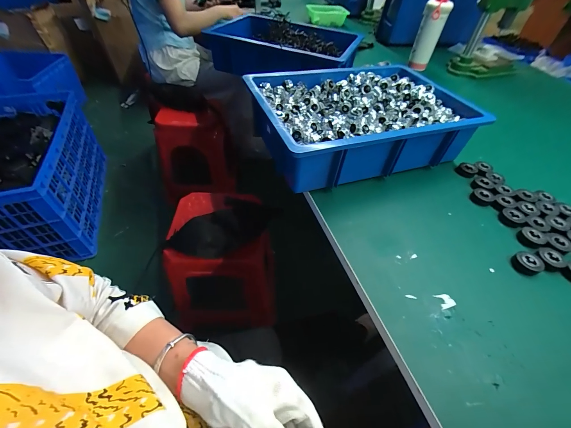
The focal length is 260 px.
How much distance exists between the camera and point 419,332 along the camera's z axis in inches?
13.57

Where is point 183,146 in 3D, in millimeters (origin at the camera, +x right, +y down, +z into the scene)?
(-512, -339, 1321)

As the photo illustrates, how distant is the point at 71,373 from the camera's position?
0.655 ft

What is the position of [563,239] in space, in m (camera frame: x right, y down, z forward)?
(0.499, 0.045, 0.471)

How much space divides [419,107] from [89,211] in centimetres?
158.4

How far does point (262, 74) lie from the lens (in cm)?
64.1

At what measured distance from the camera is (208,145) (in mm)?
1329

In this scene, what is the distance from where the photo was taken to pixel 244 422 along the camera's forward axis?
0.226 meters

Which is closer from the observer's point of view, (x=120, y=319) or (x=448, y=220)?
(x=120, y=319)

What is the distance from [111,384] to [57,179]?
137.5cm

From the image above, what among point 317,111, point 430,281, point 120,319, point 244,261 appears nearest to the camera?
point 120,319

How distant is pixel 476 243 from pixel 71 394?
1.860 feet

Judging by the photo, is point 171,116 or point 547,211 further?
point 171,116

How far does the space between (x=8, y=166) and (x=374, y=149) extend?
173.2 centimetres

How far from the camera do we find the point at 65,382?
19.4 cm

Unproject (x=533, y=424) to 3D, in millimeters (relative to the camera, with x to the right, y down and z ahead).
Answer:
(270, 230, 286)

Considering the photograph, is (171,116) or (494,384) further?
(171,116)

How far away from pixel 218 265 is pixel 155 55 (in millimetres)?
1405

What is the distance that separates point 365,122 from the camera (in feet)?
1.776

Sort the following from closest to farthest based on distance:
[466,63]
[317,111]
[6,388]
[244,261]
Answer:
1. [6,388]
2. [317,111]
3. [244,261]
4. [466,63]

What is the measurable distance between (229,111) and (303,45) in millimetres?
681

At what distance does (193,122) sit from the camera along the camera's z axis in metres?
1.436

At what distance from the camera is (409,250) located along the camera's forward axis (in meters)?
0.436
